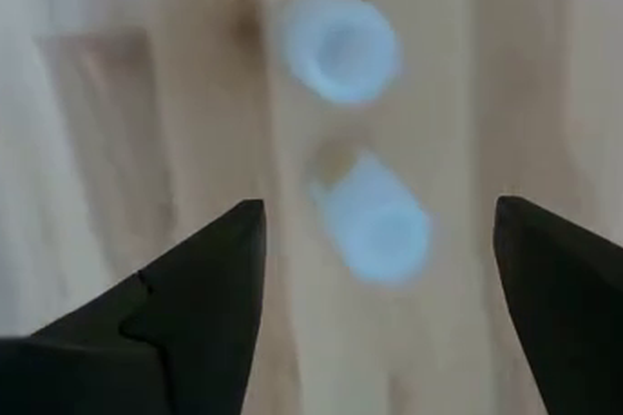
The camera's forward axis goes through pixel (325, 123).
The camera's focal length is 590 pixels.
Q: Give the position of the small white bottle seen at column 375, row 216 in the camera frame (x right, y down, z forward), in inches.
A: 0.7, 1.2, 7.9
